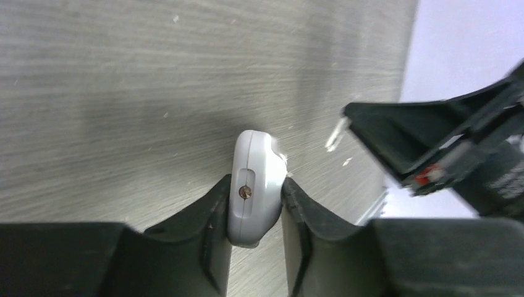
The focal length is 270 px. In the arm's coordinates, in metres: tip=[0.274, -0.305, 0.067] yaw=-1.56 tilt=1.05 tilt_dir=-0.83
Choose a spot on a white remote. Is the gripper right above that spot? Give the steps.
White remote: pixel (253, 179)
Where the gripper would land: (196, 164)
Gap right in the picture ≈ -0.022 m (measured parallel to the ground, though from here the point appears right of the landing spot)
Gap up in the picture ≈ 0.011 m (measured parallel to the ground, though from here the point appears below the landing spot)
Picture right, in the arm's axes = (cos(yaw), sin(yaw)) = (cos(-1.56), sin(-1.56)) = (0.011, -1.000)
Picture up, in the arm's axes = (-sin(yaw), cos(yaw)) = (1.000, 0.011)
Move = gap right × picture right + gap up × picture up = -0.022 × (0.011, -1.000) + 0.011 × (1.000, 0.011) = (0.011, 0.022) m
Goal = tip + move = (0.274, -0.305) + (0.011, 0.022) = (0.285, -0.283) m
Distance to move = √(0.011² + 0.022²) = 0.025 m
Lined up (within 0.02 m)? 0.025 ≥ 0.02, so no
